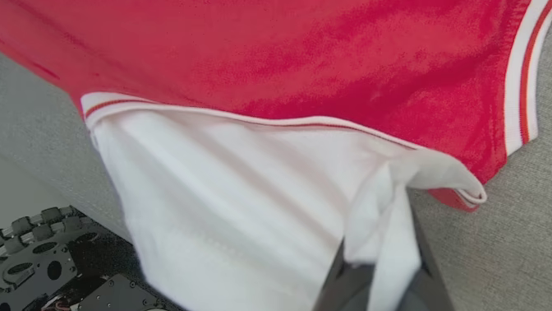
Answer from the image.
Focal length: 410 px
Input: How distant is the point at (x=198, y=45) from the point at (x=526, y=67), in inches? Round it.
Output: That's roughly 7 inches.
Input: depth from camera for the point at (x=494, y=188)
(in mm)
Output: That's 176 millimeters.
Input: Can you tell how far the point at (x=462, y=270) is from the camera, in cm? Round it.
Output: 18 centimeters or so.
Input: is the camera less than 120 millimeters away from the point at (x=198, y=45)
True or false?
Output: False.
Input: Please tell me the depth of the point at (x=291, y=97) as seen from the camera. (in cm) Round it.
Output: 22 centimeters from the camera.
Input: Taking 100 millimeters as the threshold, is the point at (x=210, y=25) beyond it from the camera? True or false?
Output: True.
